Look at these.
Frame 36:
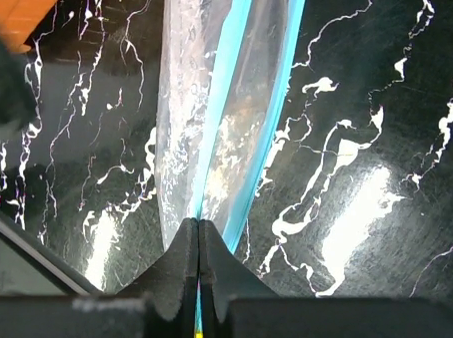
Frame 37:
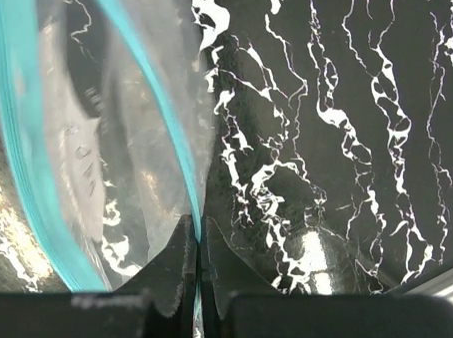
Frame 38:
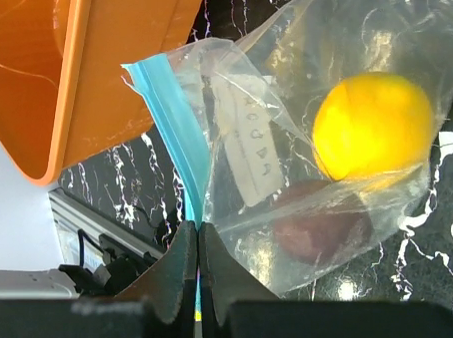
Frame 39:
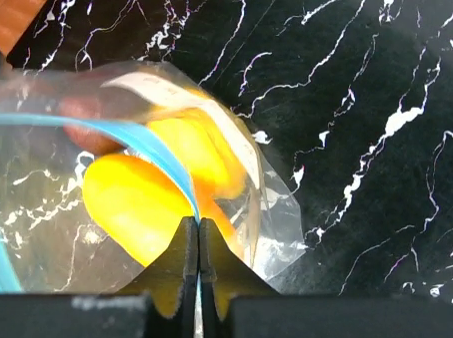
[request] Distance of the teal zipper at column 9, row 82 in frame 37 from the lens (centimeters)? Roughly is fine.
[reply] 25 cm.
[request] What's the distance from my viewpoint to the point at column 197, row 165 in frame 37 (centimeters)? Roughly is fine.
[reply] 32 cm.
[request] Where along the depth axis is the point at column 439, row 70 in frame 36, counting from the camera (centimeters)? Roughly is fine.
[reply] 24 cm.
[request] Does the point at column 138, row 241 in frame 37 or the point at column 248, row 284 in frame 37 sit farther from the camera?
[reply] The point at column 138, row 241 in frame 37.
